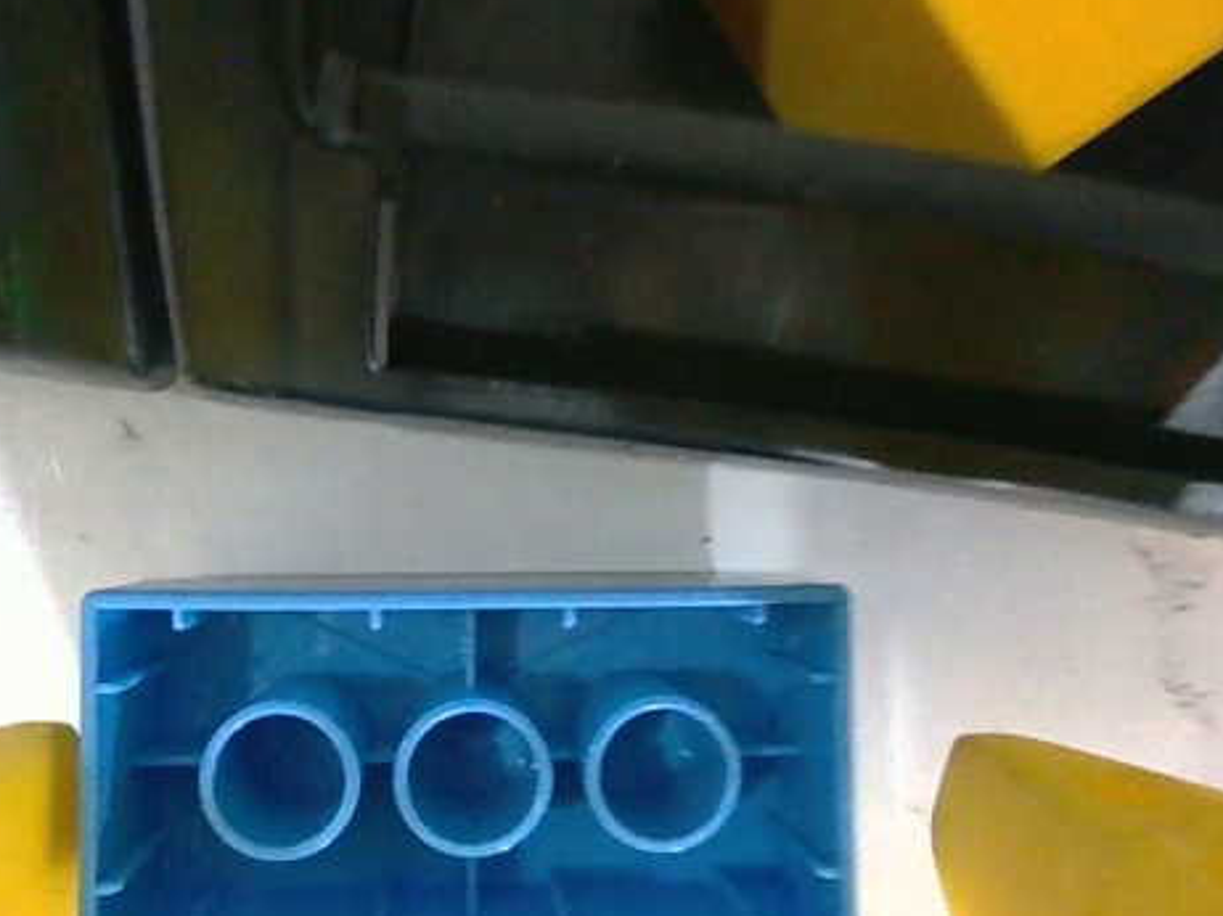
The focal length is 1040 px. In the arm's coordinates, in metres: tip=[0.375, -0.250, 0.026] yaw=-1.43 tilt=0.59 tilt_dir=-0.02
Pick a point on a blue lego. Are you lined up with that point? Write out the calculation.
Blue lego: pixel (461, 777)
Spot straight below the gripper: (515, 784)
Error right in the picture ≈ -0.005 m
Error up in the picture ≈ 0.000 m
Picture right, in the arm's axes = (cos(yaw), sin(yaw)) = (cos(-1.43), sin(-1.43)) = (0.140, -0.990)
Picture up, in the arm's axes = (-sin(yaw), cos(yaw)) = (0.990, 0.140)
Move = error right · picture right + error up · picture up = -0.005 · (0.140, -0.990) + 0.000 · (0.990, 0.140) = (-0.001, 0.005) m
Goal = tip + move = (0.375, -0.250) + (-0.001, 0.005) = (0.374, -0.245) m
Length of the move = √((-0.001)² + 0.005²) = 0.005 m
Lined up (within 0.02 m)? 0.005 < 0.02, so yes
